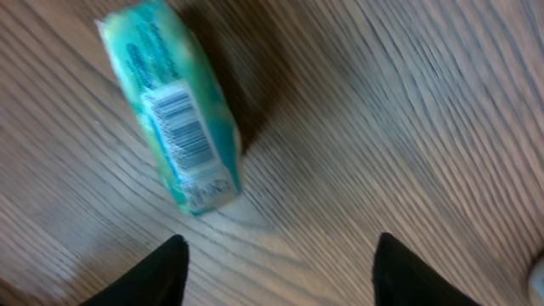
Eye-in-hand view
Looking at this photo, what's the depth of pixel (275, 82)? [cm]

The camera is 13.9 cm from pixel (275, 82).

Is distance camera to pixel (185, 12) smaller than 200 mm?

Yes.

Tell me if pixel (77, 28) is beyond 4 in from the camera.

Yes.

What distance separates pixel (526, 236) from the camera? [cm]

Estimated at 15.5 cm.

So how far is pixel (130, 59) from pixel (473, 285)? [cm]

Roughly 21.8 cm.

